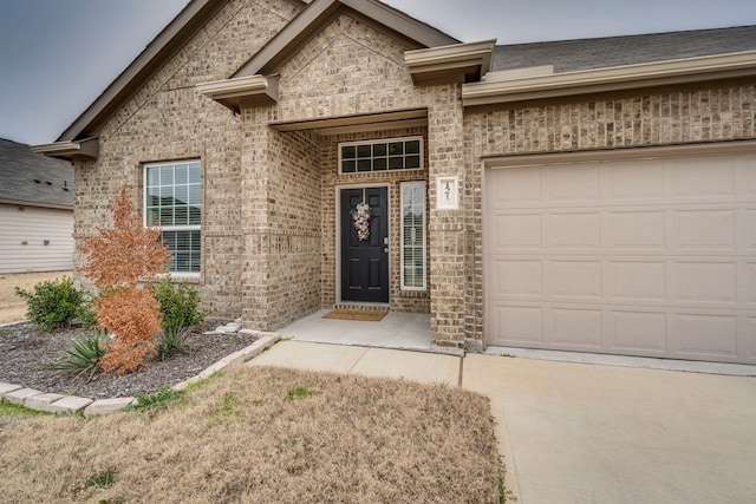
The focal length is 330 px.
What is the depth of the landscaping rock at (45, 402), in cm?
282.4
